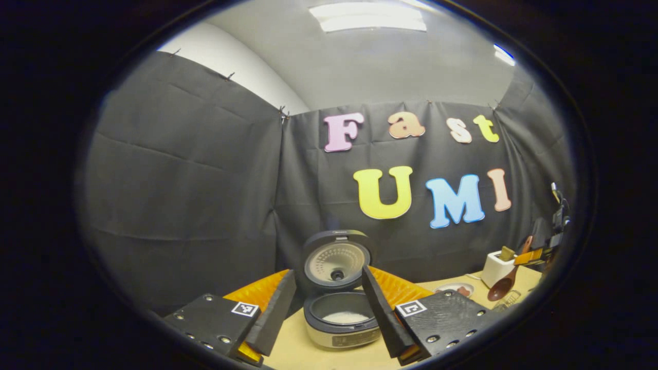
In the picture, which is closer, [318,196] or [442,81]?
[318,196]

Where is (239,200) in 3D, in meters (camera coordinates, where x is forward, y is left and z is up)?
(0.807, 0.495, -0.095)

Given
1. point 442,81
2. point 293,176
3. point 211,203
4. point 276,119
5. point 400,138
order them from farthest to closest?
point 442,81
point 276,119
point 293,176
point 400,138
point 211,203

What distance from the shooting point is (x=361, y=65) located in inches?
73.77

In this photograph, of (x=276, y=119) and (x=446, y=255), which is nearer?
(x=446, y=255)

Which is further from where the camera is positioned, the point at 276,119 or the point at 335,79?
the point at 335,79

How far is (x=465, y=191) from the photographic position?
704mm

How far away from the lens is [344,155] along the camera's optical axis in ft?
3.42

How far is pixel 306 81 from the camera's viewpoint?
2.50m

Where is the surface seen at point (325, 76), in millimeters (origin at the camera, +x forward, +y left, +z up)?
(2283, 68, 2177)

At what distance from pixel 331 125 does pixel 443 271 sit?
4.374 ft

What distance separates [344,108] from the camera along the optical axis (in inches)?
46.25

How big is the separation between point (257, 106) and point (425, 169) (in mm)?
1278

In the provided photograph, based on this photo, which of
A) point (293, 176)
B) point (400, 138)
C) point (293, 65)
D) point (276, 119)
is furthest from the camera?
point (293, 65)

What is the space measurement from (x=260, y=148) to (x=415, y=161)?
1009 mm

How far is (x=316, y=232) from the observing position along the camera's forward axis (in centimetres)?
93.8

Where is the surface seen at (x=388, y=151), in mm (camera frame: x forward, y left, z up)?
(950, -367, 237)

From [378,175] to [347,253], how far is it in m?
0.58

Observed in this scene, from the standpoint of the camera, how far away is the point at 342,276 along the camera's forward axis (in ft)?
1.57

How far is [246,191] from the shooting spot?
0.87 meters

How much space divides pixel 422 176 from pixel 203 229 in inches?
46.71

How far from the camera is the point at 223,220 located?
0.69m

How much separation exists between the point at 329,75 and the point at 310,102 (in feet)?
2.80
